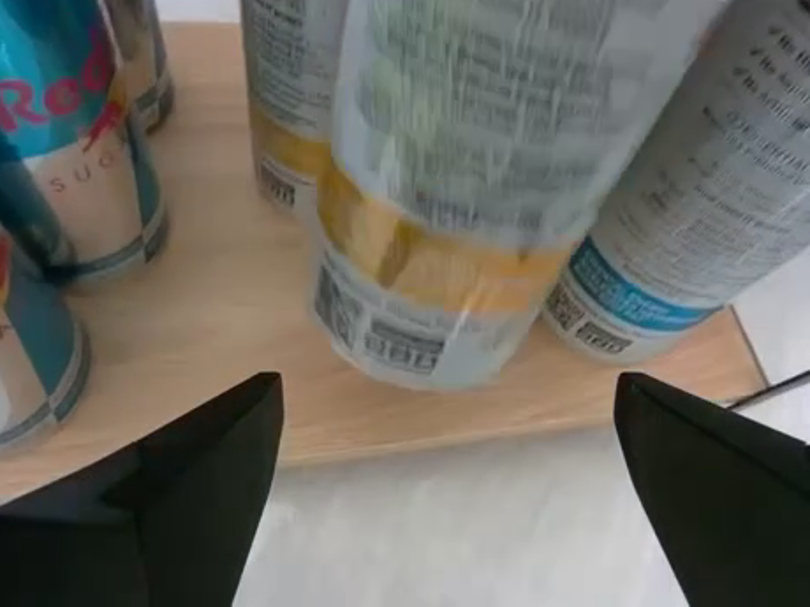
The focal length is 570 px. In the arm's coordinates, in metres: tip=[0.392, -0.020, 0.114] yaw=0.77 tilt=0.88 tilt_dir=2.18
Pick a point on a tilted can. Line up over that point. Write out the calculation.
Tilted can: at (430, 220)
Spot straight below the gripper: (361, 506)
Offset right in the picture: about -0.007 m, ignoring height (the point only appears right of the landing spot because of the viewpoint)
Offset up in the picture: about 0.024 m
Picture right, in the arm's axes = (cos(yaw), sin(yaw)) = (cos(0.77), sin(0.77)) = (0.718, 0.696)
Picture up, in the arm's axes = (-sin(yaw), cos(yaw)) = (-0.696, 0.718)
Move = offset right * picture right + offset up * picture up = -0.007 * (0.718, 0.696) + 0.024 * (-0.696, 0.718) = (-0.022, 0.012) m
Target = tip + move = (0.392, -0.020) + (-0.022, 0.012) = (0.370, -0.008) m
Distance to move = sqrt((-0.022)^2 + 0.012^2) = 0.025 m
Lined up already (within 0.02 m)? 0.025 >= 0.02, so no
